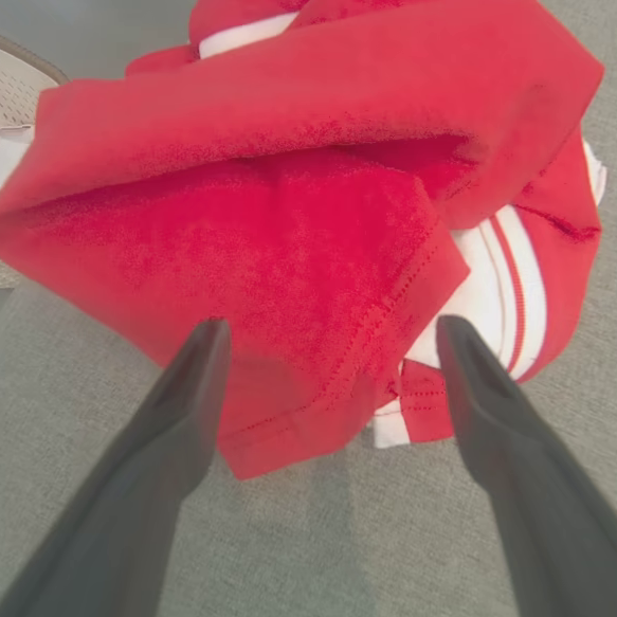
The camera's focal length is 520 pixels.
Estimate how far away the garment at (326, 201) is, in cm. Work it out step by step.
Real size ≈ 16.1 cm
Endpoints: (127, 337), (572, 36)
Size in pixels = √((572 − 127)² + (337 − 36)²) = 537 px
Distance from the camera = focal length × real size / size in pixels = 520 × 16.1 / 537 = 15.6 cm
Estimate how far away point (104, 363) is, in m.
0.21
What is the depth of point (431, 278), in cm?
15.2
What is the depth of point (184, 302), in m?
0.14
